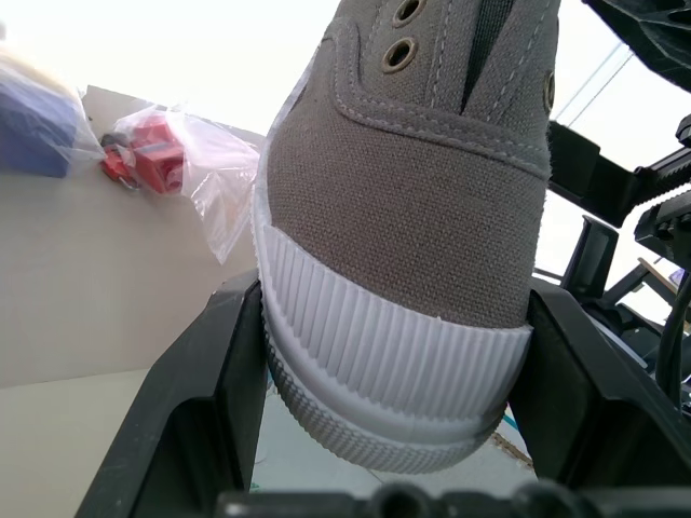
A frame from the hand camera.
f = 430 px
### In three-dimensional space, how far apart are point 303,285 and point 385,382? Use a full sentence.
The 3D distance between point 303,285 and point 385,382 comes to 2.0 cm.

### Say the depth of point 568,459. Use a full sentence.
Measured from the camera, point 568,459 is 6.5 cm away.

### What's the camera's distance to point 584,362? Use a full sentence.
The distance between the camera and point 584,362 comes out to 6.4 cm.

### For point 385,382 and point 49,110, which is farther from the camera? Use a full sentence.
From the camera's viewpoint, the farther of point 385,382 and point 49,110 is point 49,110.

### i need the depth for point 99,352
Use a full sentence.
The camera is separated from point 99,352 by 25.4 cm.

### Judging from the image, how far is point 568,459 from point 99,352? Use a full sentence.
As the crow flies, point 568,459 to point 99,352 is 26.3 cm.

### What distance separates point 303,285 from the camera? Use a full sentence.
The estimated depth of point 303,285 from the camera is 7.1 cm.

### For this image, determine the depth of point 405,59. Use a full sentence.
The scene depth at point 405,59 is 7.3 cm.

